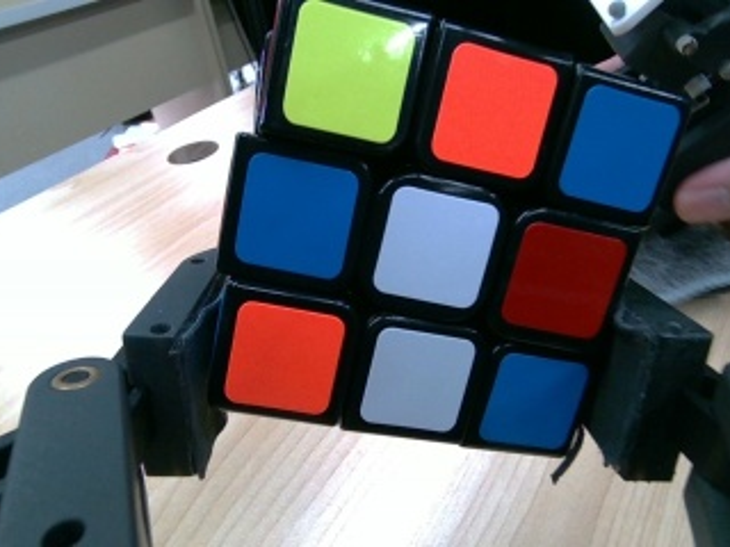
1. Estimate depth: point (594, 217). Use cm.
About 7.6 cm.
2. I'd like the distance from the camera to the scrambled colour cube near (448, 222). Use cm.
About 7.4 cm.
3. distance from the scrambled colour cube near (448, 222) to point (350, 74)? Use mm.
About 25 mm.
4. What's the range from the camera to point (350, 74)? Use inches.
About 2.7 in.
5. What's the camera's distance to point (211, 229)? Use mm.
About 341 mm.
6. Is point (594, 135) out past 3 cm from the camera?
Yes.
